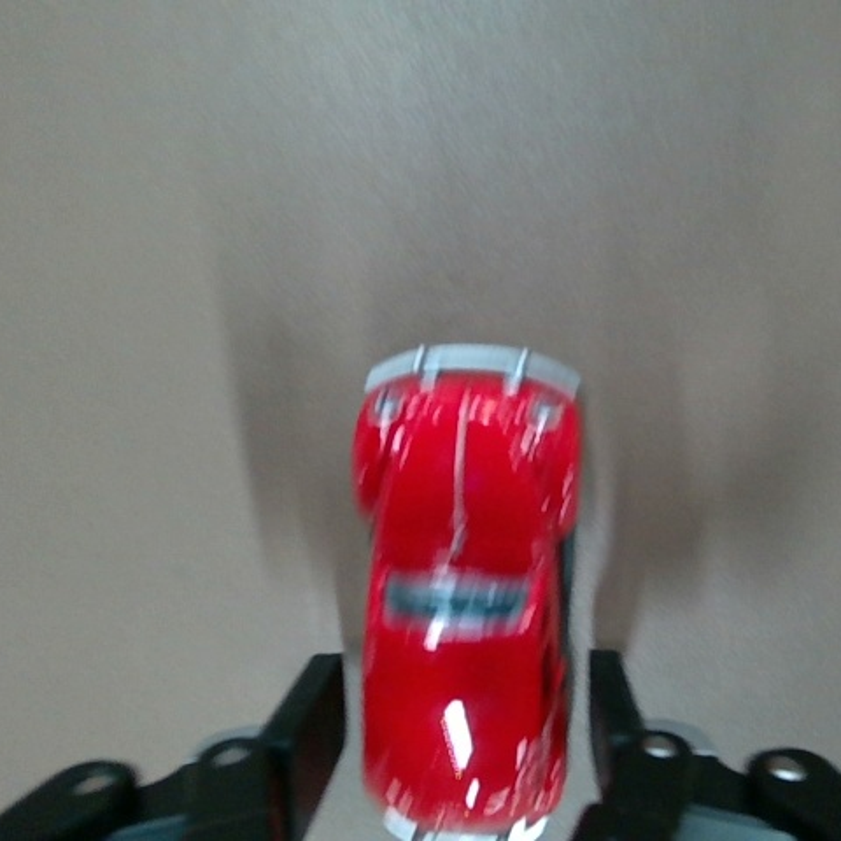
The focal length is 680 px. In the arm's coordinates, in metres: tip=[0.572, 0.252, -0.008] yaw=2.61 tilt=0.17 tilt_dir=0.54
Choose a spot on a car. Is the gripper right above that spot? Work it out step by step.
Car: pixel (465, 771)
Going straight down, the gripper lands at: (467, 684)
Error right in the image: about 0.006 m
Error up in the image: about 0.009 m (measured in the arm's xy plane; from this camera angle, the point appears below the landing spot)
Image right, in the arm's axes = (cos(yaw), sin(yaw)) = (cos(2.61), sin(2.61)) = (-0.862, 0.507)
Image up, in the arm's axes = (-sin(yaw), cos(yaw)) = (-0.507, -0.862)
Move = error right * image right + error up * image up = 0.006 * (-0.862, 0.507) + 0.009 * (-0.507, -0.862) = (-0.010, -0.005) m
Goal = tip + move = (0.572, 0.252) + (-0.010, -0.005) = (0.562, 0.247) m
Distance to move = sqrt((-0.010)^2 + (-0.005)^2) = 0.011 m
Lined up (within 0.02 m)? 0.011 < 0.02, so yes
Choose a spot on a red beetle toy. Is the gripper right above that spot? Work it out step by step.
Red beetle toy: pixel (465, 614)
Going straight down, the gripper lands at: (467, 684)
Error right in the image: about 0.006 m
Error up in the image: about 0.039 m
Image right, in the arm's axes = (cos(yaw), sin(yaw)) = (cos(2.61), sin(2.61)) = (-0.862, 0.507)
Image up, in the arm's axes = (-sin(yaw), cos(yaw)) = (-0.507, -0.862)
Move = error right * image right + error up * image up = 0.006 * (-0.862, 0.507) + 0.039 * (-0.507, -0.862) = (-0.025, -0.031) m
Goal = tip + move = (0.572, 0.252) + (-0.025, -0.031) = (0.547, 0.221) m
Distance to move = sqrt((-0.025)^2 + (-0.031)^2) = 0.040 m
Lined up (within 0.02 m)? 0.040 >= 0.02, so no
